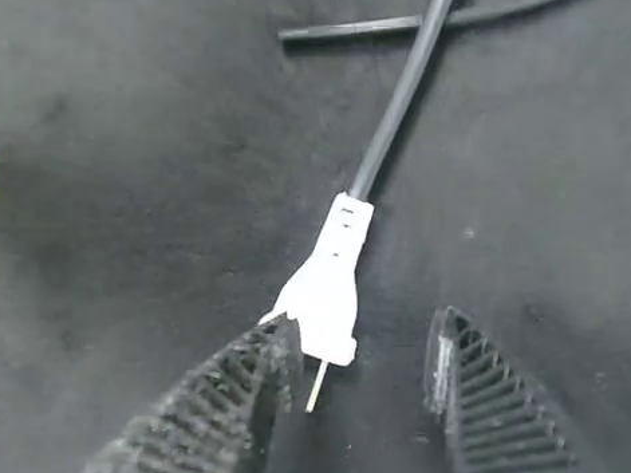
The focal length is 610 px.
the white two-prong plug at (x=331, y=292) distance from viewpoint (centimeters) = 14.8
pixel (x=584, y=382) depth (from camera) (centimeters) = 15.2
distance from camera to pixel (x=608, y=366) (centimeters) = 15.1
